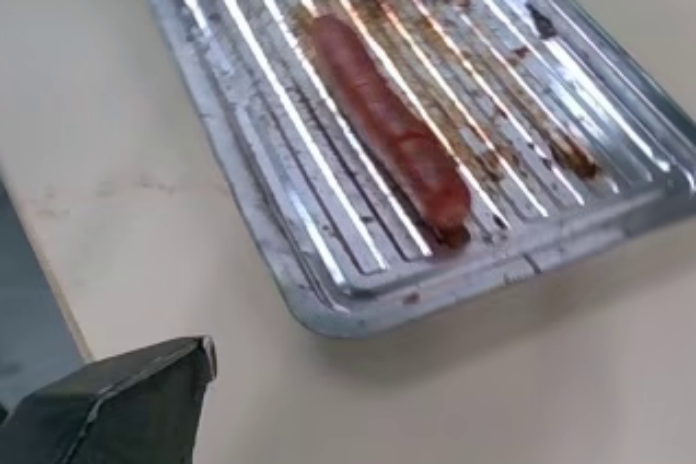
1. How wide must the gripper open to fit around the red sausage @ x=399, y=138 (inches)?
0.7in, roughly.
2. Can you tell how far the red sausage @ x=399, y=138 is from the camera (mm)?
About 262mm from the camera.
